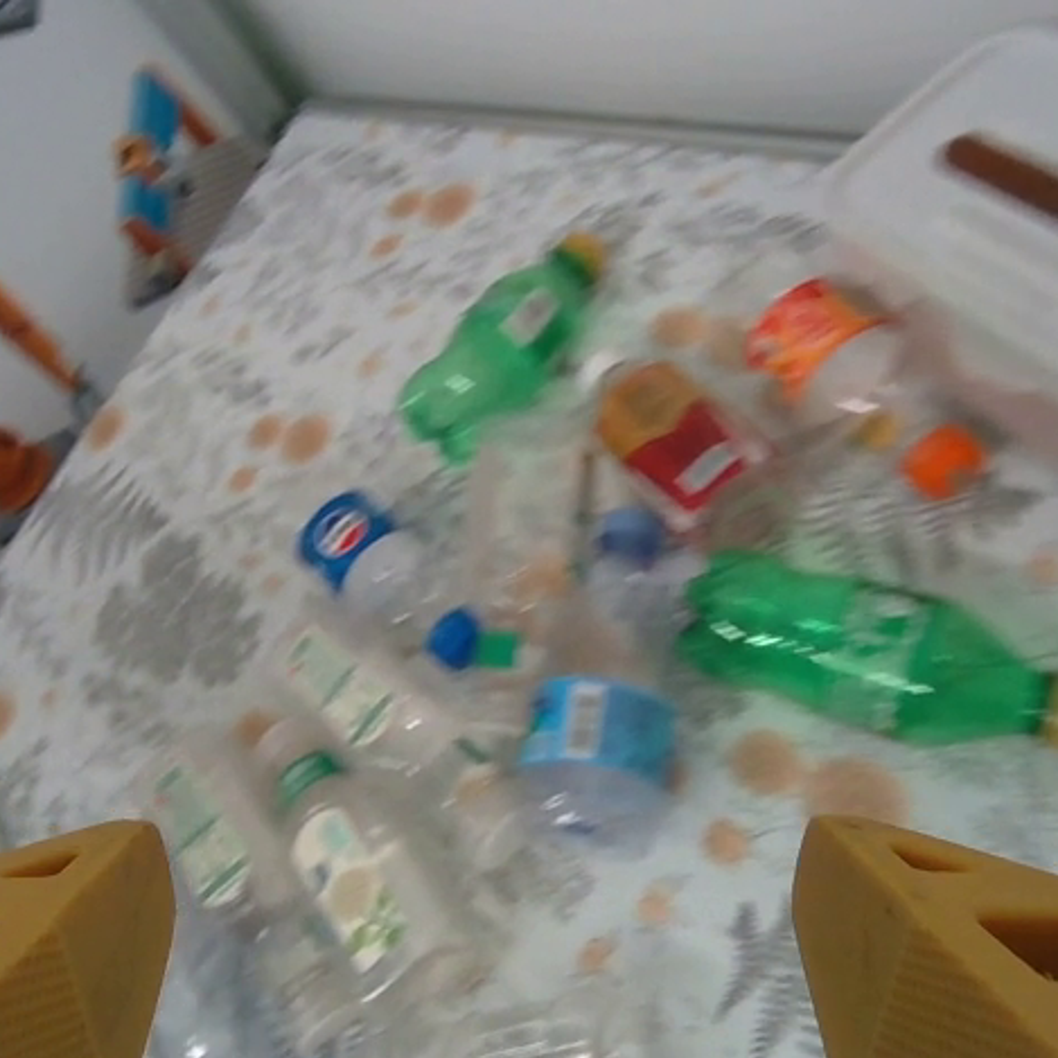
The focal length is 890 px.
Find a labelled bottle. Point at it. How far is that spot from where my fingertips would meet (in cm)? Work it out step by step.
Where the fingertips would meet: pixel (483, 863), depth ≈ 9.4 cm
Labelled bottle: pixel (885, 659), depth ≈ 33.7 cm
Forward = object depth - fingertip depth = 33.7 - 9.4 = 24.3 cm
Right of the fingertips ≈ 15.4 cm
Down from the fingertips ≈ 1.2 cm
Total distance = √(forward² + right² + down²) = √(24.3² + 15.4² + 1.2²) = 28.8 cm
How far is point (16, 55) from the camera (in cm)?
66.9
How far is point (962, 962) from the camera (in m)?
0.06
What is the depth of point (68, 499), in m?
0.71
